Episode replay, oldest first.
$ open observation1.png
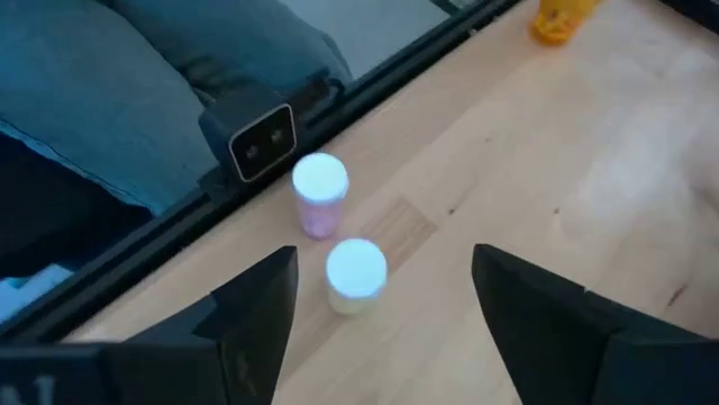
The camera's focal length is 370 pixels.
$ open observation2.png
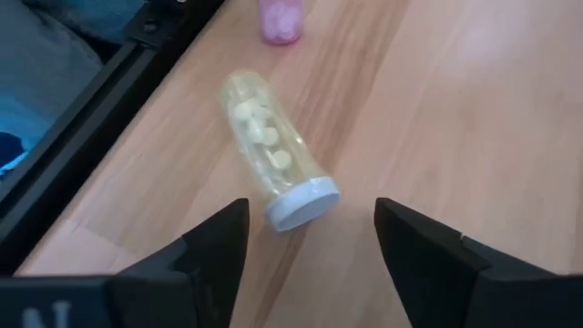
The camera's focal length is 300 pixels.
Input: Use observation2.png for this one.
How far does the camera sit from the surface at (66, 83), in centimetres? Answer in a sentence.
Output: Measured from the camera, the surface at (66, 83) is 44.2 cm away.
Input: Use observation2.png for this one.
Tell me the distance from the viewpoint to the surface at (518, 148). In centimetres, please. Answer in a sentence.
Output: The distance between the lens and the surface at (518, 148) is 12.7 cm.
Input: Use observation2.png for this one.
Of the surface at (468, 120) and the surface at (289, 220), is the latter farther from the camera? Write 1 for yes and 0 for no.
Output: 0
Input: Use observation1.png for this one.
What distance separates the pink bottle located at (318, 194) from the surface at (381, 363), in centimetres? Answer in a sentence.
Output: The pink bottle located at (318, 194) and the surface at (381, 363) are 10.2 cm apart.
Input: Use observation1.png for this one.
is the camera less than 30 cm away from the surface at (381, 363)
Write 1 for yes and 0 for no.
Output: 1
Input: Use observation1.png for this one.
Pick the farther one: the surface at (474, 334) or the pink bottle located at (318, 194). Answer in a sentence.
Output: Between the surface at (474, 334) and the pink bottle located at (318, 194), the one lying at greater depth is the surface at (474, 334).
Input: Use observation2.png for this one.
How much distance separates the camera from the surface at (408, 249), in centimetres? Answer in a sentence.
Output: The distance from the camera to the surface at (408, 249) comes out to 8.8 cm.
